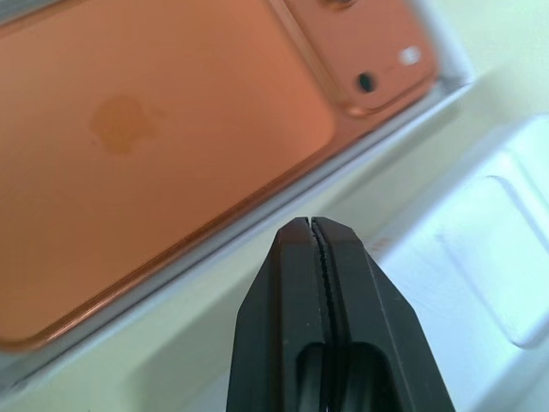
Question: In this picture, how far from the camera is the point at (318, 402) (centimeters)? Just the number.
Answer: 6.0

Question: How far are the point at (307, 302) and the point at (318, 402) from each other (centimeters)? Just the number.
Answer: 1.6

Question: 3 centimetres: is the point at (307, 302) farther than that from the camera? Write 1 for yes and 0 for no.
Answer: 1

